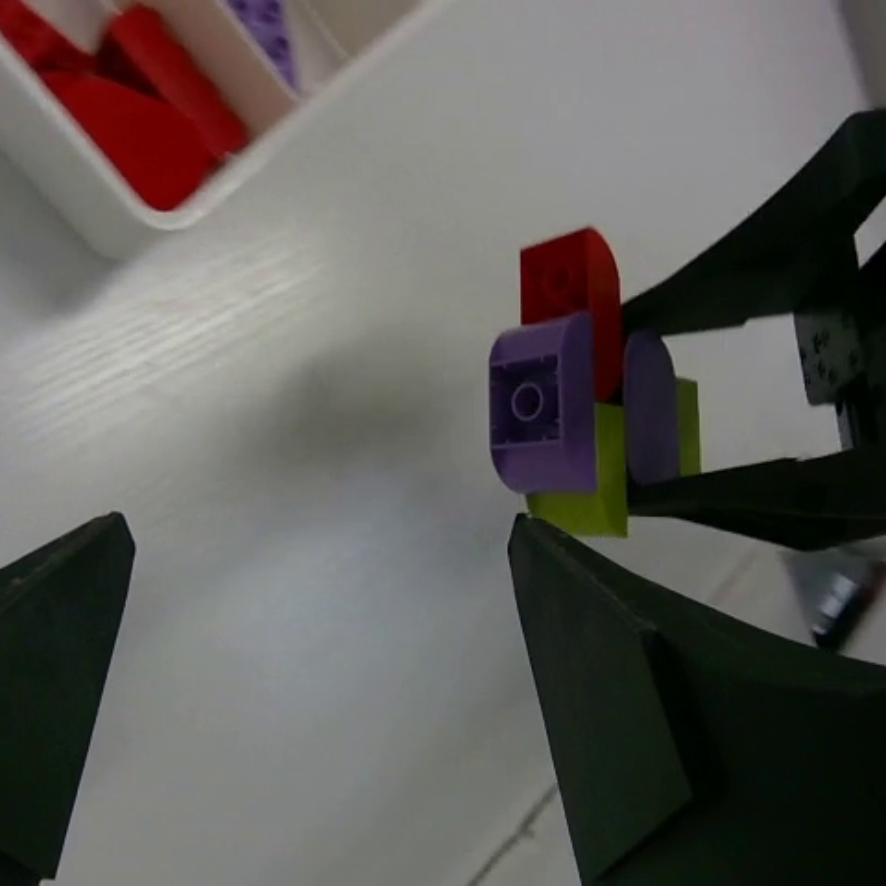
Query: Could you tell me whether the purple lego near (541, 360) would fit into a gap 8 cm wide? (yes/no)
Result: Yes
Query: How long is the purple lego near (541, 360) physically?
Result: 5.9 cm
Query: Report the depth value at the purple lego near (541, 360).
Result: 24.8 cm
Query: distance from the lime green brick near (578, 512) to the purple brick near (648, 373)?
Result: 6.2 cm
